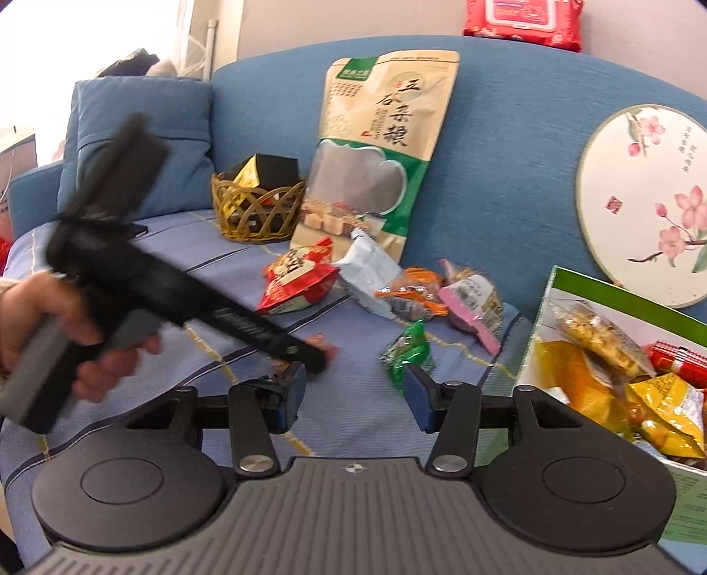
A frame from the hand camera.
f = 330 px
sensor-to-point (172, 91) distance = 49.8 cm
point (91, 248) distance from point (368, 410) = 19.2 cm
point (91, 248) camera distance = 11.9 cm
